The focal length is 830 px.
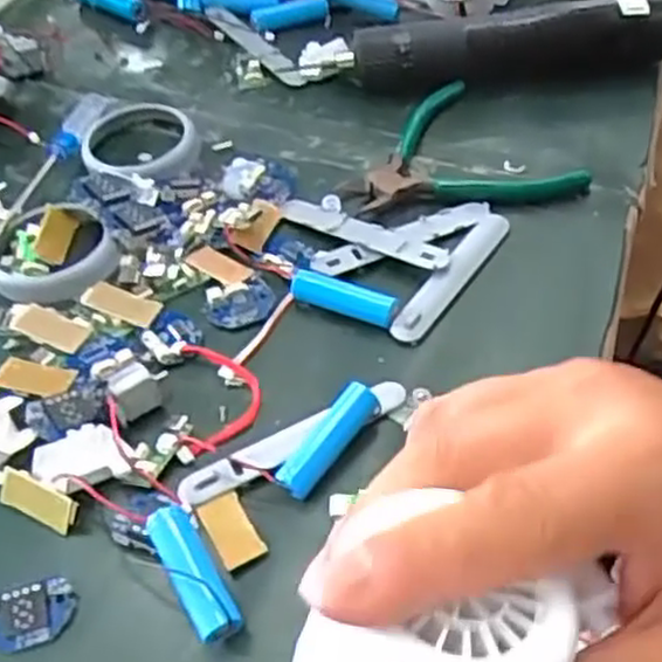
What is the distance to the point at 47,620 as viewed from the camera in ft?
0.977

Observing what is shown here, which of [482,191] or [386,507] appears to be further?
[482,191]

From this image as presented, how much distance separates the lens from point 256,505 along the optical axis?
32.2 centimetres

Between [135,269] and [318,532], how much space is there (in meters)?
0.165

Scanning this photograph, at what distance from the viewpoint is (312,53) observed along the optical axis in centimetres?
50.3

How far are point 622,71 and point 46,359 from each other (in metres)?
0.359

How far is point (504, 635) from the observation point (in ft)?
0.562

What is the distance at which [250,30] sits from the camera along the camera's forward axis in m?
0.531

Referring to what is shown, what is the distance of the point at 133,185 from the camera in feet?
1.411

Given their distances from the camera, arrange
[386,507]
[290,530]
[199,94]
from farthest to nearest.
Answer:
[199,94], [290,530], [386,507]

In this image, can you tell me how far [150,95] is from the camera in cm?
50.3

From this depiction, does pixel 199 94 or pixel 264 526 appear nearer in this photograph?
pixel 264 526

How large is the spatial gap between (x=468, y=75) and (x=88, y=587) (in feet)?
1.120

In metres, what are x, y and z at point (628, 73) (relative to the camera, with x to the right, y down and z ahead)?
(0.183, -0.157, 0.490)

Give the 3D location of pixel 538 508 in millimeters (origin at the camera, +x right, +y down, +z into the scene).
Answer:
(45, 38, 171)

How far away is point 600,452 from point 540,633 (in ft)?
0.141

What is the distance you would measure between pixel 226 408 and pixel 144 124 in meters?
0.197

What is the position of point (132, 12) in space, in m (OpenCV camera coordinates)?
(-0.117, -0.196, 0.551)

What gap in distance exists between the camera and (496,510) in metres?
0.170

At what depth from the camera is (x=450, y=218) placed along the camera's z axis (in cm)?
41.5

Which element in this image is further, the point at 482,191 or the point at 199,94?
the point at 199,94

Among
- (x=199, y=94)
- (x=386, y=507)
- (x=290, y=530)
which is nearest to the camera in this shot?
(x=386, y=507)

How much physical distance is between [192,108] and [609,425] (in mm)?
362
